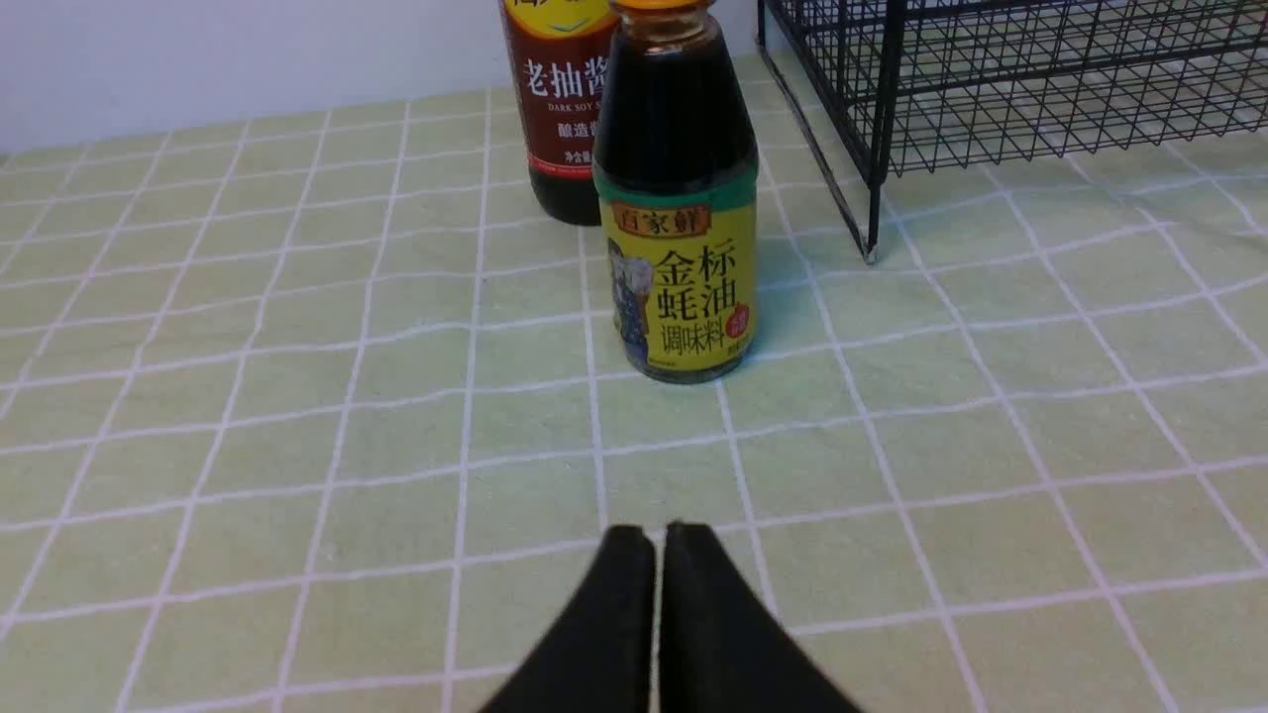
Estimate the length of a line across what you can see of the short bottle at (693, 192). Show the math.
Physical size ≈ 5.3 cm
Edges: (597, 192), (757, 192)
Size in the image = 757 - 597 = 160 px
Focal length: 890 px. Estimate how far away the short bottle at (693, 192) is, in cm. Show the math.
Depth = focal length * physical size / size in the image = 890 * 5.3 / 160 = 29.5 cm
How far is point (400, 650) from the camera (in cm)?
26.1
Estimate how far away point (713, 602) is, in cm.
9.2
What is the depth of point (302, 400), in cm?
34.8
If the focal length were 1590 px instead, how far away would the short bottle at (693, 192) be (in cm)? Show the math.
Depth = focal length * physical size / size in the image = 1590 * 5.3 / 160 = 52.7 cm
